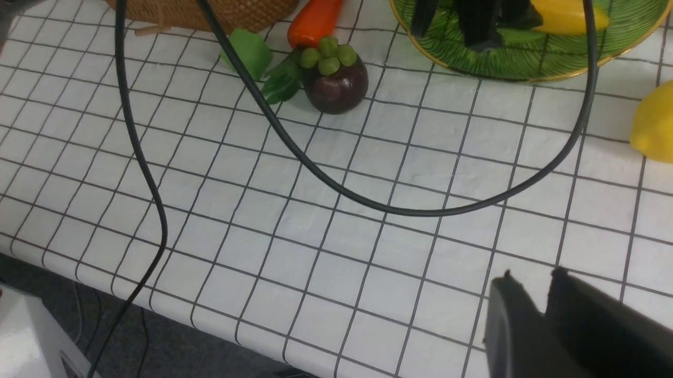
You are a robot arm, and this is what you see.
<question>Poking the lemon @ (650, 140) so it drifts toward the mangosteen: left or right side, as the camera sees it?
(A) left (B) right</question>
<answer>(B) right</answer>
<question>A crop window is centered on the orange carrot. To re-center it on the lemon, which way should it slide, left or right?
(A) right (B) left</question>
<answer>(A) right</answer>
